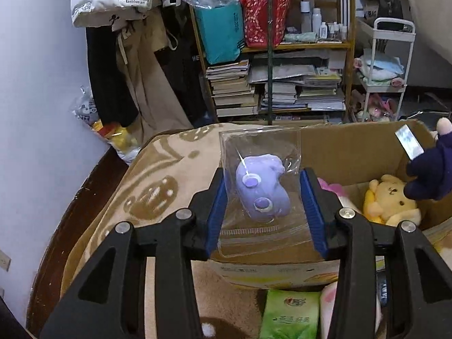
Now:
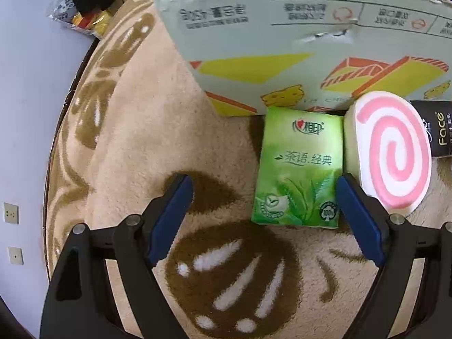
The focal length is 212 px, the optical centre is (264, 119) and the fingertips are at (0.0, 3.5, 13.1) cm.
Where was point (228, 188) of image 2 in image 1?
[241, 331]
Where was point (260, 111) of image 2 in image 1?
[264, 288]
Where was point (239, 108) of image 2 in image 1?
[250, 287]
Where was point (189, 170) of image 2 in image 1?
[213, 317]
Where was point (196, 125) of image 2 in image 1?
[218, 290]
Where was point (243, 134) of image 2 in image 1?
[252, 300]
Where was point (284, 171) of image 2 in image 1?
[278, 326]
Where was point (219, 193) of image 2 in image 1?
[234, 333]
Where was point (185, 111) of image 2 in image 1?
[210, 280]
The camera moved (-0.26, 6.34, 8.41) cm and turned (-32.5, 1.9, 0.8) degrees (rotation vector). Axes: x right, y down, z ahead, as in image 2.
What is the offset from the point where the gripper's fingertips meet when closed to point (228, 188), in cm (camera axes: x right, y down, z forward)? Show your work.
In image 1: (241, 331)
Lens distortion: too large to triangulate
Depth by eye ≈ 14.3 cm
Right of the camera ≈ -2.6 cm
Down from the camera ≈ 4.9 cm
From the fingertips = (right, down, depth) - fingertips = (-2.6, 4.9, 14.3) - (0.0, 3.5, 13.1) = (-2.6, 1.4, 1.2) cm
Is that point where the fingertips would close? maybe
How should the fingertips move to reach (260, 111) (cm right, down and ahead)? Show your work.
In image 1: (264, 288)
Lens distortion: too large to triangulate
Depth by eye ≈ 15.1 cm
Right of the camera = (x - centre x) × depth / focal length = (260 - 264) × 15.1 / 212 = -0.3 cm
Down from the camera = (y - centre y) × depth / focal length = (111 - 119) × 15.1 / 212 = -0.6 cm
From the fingertips = (right, down, depth) - fingertips = (-0.3, -0.6, 15.1) - (0.0, 3.5, 13.1) = (-0.3, -4.1, 2.0) cm
Is that point where the fingertips would close? no
